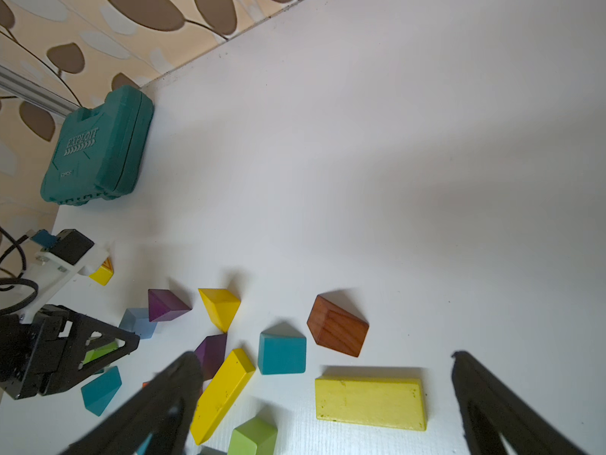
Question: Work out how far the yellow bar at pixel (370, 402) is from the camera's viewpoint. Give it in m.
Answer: 0.203

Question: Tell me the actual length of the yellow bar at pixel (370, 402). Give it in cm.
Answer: 8.7

